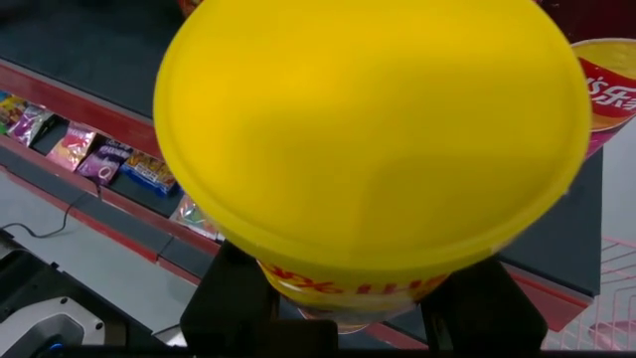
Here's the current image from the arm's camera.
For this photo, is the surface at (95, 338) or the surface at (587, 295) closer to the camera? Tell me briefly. The surface at (587, 295) is nearer the lens.
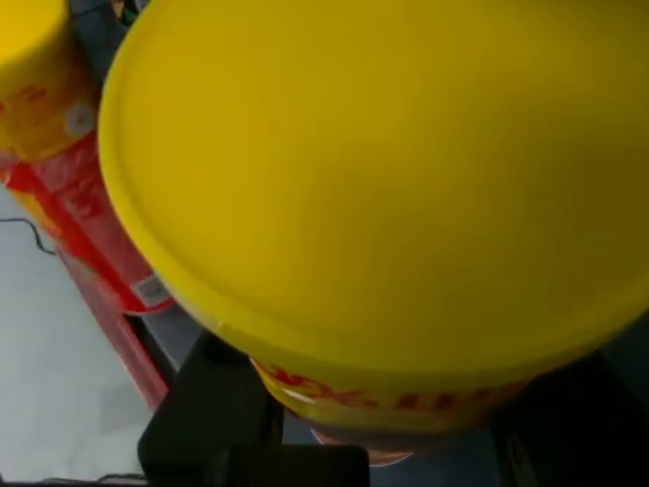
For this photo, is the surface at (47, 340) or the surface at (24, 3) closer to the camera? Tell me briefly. The surface at (24, 3) is nearer the lens.
